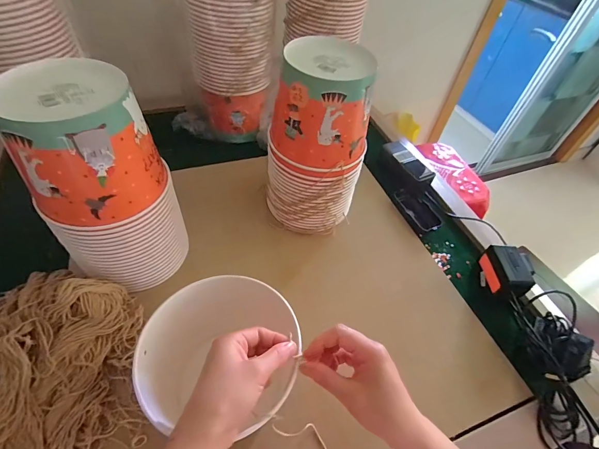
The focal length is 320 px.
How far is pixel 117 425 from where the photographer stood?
377mm

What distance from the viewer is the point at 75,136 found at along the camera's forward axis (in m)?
0.310

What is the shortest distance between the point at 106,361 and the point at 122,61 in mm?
551

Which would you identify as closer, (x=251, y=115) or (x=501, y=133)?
(x=251, y=115)

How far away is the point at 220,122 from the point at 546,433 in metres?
0.783

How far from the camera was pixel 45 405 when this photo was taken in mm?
360

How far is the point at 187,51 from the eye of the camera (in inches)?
26.17

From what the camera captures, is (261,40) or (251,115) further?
(251,115)

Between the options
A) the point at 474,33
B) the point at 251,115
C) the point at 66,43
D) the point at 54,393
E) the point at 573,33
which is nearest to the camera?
the point at 54,393

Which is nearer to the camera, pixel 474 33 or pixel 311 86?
pixel 311 86

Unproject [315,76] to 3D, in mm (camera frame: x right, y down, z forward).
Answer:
(20, -184, 399)

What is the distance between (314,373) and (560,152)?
250.7 centimetres

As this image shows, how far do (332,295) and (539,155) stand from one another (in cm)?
216.8

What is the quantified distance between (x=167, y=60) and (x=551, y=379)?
860 mm

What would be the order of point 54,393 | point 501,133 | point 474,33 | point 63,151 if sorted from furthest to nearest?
point 501,133, point 474,33, point 54,393, point 63,151

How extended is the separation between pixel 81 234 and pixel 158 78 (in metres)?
0.421

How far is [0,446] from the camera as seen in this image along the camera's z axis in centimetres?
33.1

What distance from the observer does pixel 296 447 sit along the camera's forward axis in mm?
385

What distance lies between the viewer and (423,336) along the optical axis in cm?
50.1

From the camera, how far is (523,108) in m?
1.767

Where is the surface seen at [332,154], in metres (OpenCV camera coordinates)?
(0.048, -0.103, 0.470)

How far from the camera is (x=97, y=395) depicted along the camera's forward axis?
1.266ft

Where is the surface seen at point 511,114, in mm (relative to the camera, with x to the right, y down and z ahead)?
(1206, -626, 1825)
